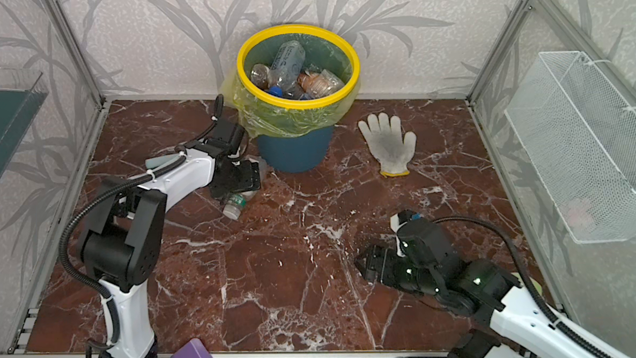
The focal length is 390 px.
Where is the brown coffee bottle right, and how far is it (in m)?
(319, 85), 0.869 m
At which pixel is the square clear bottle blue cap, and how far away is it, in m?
(289, 58), 0.937 m
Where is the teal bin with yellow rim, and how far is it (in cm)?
(296, 154), 110.5 cm
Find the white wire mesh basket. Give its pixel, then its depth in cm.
(599, 189), 78.5 cm
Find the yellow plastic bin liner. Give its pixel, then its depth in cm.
(259, 118), 88.0 cm
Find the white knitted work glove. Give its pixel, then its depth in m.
(394, 148), 1.105 m
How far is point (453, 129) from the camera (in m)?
1.172
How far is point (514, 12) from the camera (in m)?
1.046
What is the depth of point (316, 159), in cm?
108.0
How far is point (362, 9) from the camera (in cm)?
106.3
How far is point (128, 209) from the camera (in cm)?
56.3
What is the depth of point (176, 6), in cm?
104.2
